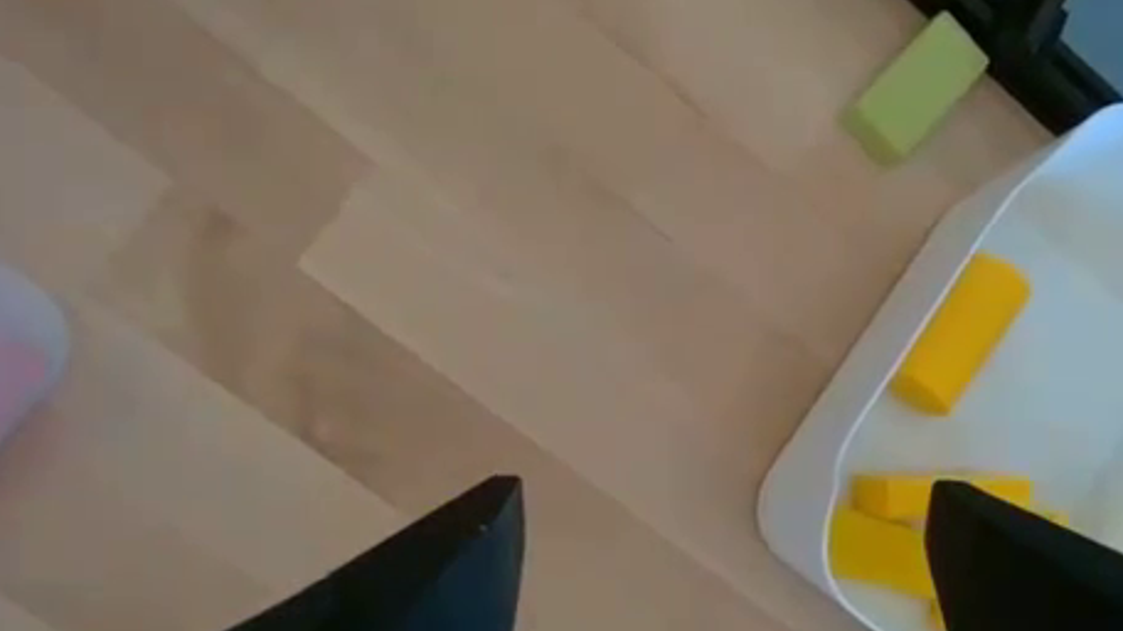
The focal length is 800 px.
Input: Actual length of the light green block, please.
Output: Roughly 2.5 in at its longest.
Input: Estimate the camera's range to the light green block.
Output: About 12.9 in from the camera.
Input: For a two-finger grasp, how wide is the light green block?
Output: Close to 1.2 in.
